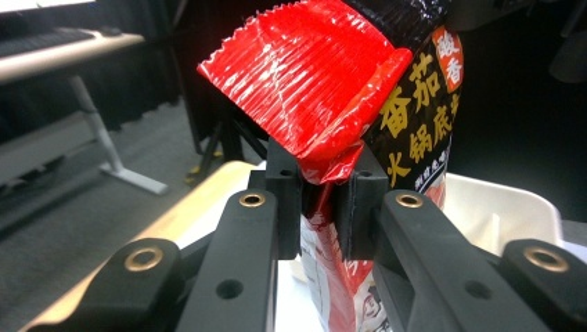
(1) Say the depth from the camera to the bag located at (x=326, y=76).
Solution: 7.7 cm.
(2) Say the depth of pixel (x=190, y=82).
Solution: 128.7 cm.
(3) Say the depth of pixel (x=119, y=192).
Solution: 155.3 cm.
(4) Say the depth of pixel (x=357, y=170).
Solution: 8.1 cm.
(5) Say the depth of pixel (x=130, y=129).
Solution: 214.4 cm.
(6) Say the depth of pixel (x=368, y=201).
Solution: 8.1 cm.
